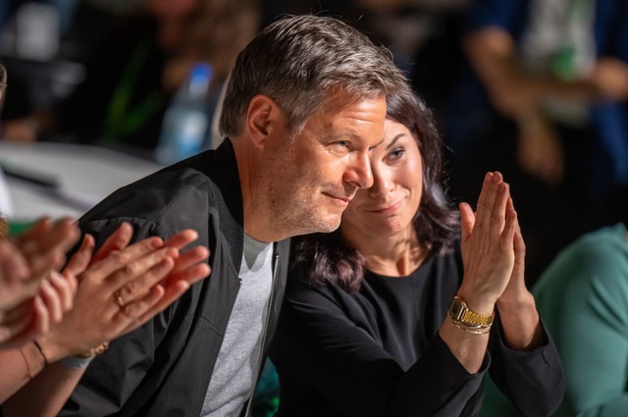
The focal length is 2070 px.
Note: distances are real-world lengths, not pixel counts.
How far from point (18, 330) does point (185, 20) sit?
595 cm

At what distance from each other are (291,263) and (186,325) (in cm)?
70

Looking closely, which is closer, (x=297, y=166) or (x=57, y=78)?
(x=297, y=166)

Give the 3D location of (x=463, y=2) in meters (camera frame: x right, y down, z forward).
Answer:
(0.55, -0.75, 7.56)

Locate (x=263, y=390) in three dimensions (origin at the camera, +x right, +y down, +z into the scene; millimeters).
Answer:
(-91, 327, 3713)

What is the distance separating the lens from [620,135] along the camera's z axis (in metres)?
7.12

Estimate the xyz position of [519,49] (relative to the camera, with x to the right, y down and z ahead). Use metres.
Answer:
(0.73, -0.56, 7.32)

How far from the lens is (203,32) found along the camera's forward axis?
759 centimetres

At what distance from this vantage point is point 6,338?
83.1 inches

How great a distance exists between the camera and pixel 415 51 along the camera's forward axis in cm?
743

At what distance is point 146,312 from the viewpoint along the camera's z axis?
2289mm

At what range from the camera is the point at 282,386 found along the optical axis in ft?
11.6

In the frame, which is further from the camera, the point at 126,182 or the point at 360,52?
the point at 126,182

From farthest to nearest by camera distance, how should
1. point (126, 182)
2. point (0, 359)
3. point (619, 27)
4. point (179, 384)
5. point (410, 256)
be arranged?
point (619, 27)
point (126, 182)
point (410, 256)
point (179, 384)
point (0, 359)

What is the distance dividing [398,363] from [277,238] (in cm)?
36

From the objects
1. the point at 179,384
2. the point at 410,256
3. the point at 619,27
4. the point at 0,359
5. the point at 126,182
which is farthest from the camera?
the point at 619,27

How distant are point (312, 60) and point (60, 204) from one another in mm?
2306

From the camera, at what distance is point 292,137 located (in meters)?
2.94

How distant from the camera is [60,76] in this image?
287 inches

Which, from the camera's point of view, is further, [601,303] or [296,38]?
[601,303]

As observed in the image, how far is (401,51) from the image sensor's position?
7273 millimetres

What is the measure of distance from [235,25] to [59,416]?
16.2 ft

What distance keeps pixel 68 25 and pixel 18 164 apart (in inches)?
186
